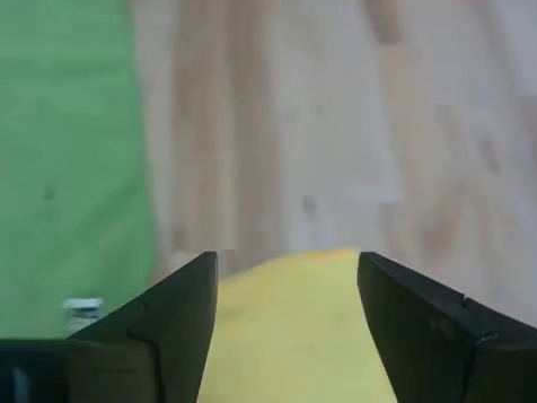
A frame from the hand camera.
How far left or right of the fingertips is the green towel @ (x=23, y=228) in cm?
Answer: left: 17.2 centimetres
From the tips of the fingers, how far forward along the approach axis is the green towel in cm?
Answer: 13.2 centimetres
